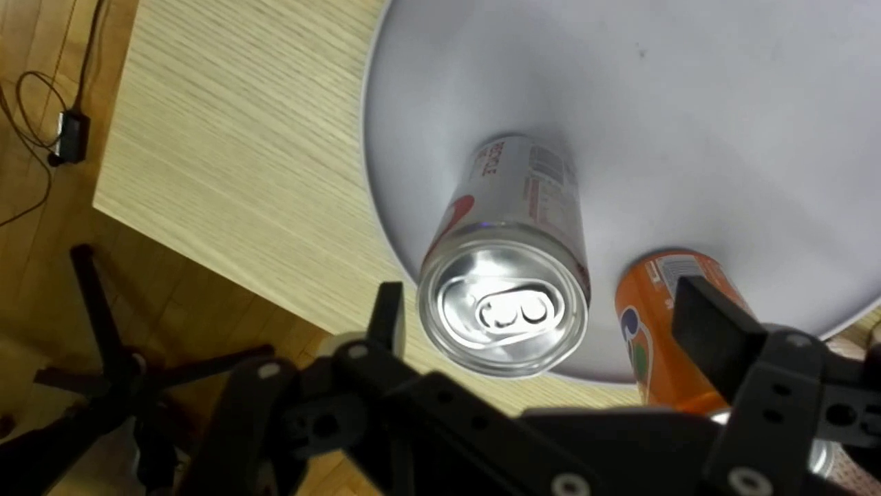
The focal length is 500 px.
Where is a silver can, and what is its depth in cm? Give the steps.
Position in the image: (503, 297)
Opposite edges: (430, 247), (586, 264)
Size in the image = sqrt((586 - 430)^2 + (264 - 247)^2) = 157 px
Physical size ≈ 4.9 cm
Distance from the camera = focal length * physical size / size in the image = 500 * 4.9 / 157 = 15.6 cm
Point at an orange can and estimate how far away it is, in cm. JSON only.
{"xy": [674, 384], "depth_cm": 18.8}
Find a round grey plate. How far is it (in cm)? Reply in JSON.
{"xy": [705, 98], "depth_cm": 21.8}
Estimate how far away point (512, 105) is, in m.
0.230
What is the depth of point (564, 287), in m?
0.153
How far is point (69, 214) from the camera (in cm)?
118.2
